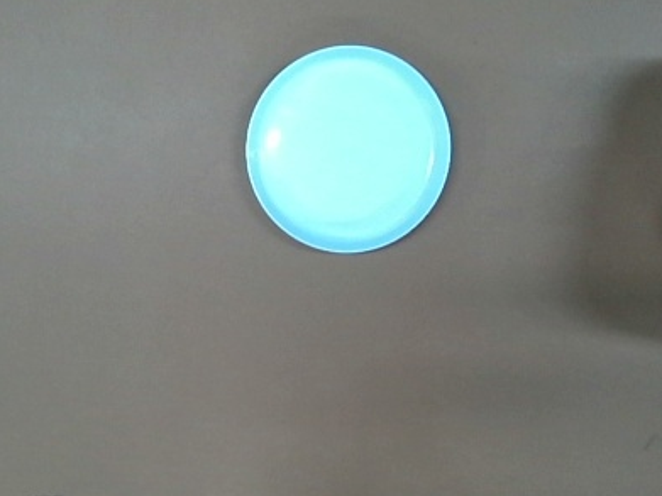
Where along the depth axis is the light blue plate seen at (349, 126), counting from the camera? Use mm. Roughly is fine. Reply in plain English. The camera is 605 mm from the light blue plate seen at (349, 126).
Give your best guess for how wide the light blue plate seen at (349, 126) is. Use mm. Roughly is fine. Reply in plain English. Somewhere near 184 mm.
